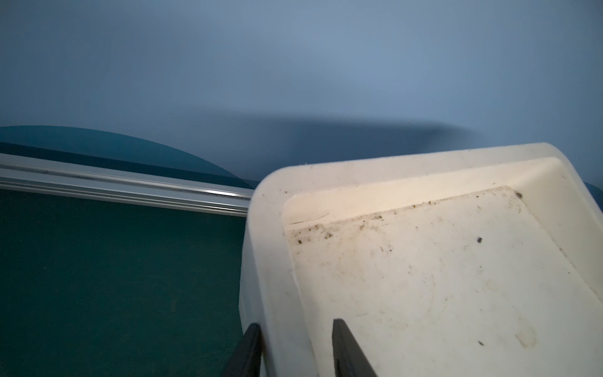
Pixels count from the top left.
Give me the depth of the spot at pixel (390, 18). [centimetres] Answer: 17.0
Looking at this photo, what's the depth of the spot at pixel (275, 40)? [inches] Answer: 7.2
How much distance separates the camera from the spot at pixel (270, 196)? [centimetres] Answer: 9.2
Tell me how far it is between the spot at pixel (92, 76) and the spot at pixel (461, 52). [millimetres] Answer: 350
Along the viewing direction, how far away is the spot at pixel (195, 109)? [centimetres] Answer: 24.0
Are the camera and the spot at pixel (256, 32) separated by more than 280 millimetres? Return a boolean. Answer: False
